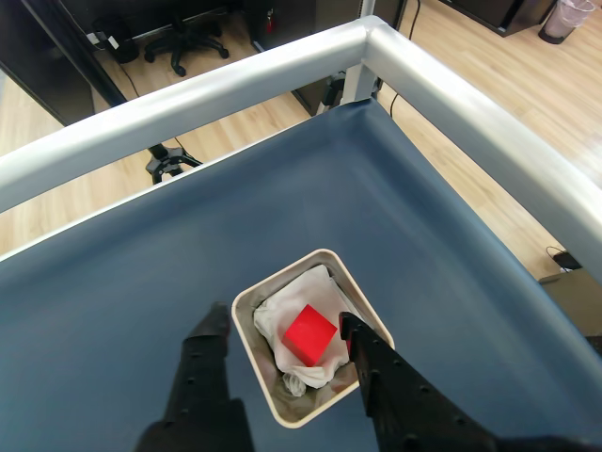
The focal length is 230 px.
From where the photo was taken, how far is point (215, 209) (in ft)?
0.767

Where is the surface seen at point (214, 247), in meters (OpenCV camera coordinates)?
(-0.076, 0.021, 0.221)

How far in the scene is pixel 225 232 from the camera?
0.226 metres

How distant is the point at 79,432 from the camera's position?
170 mm

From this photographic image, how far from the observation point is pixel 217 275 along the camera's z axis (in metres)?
0.212

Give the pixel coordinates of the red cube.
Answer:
[309,333]

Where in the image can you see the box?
[246,310]

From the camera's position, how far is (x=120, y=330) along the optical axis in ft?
0.649

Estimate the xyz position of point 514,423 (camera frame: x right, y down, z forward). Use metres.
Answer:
(0.158, 0.141, 0.161)

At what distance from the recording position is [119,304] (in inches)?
8.07

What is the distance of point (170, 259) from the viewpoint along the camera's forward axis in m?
0.218

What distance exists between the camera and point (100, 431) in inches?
6.70
